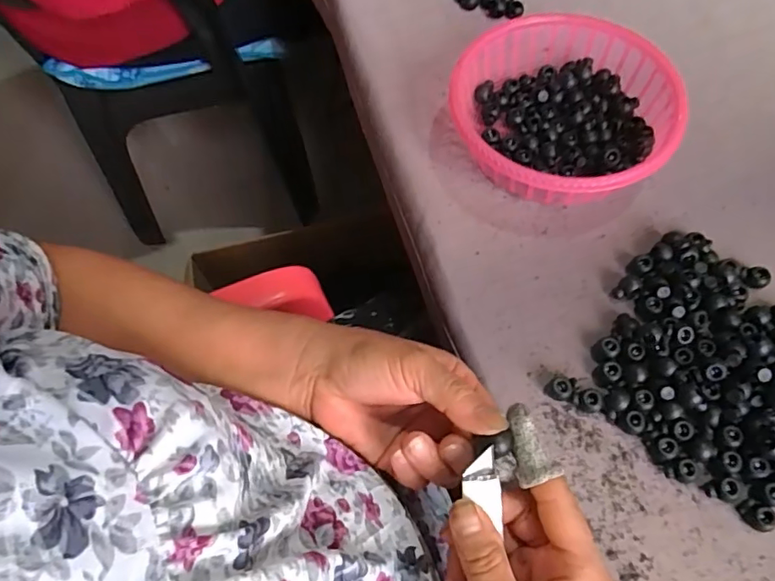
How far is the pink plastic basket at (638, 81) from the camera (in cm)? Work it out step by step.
Opposite edges: (448, 108), (688, 108)
True size ~ 18.7 cm
Apparent size = 688 - 448 = 240 px
Focal length ~ 540 px
Distance = focal length * true size / apparent size = 540 * 18.7 / 240 = 42.1 cm
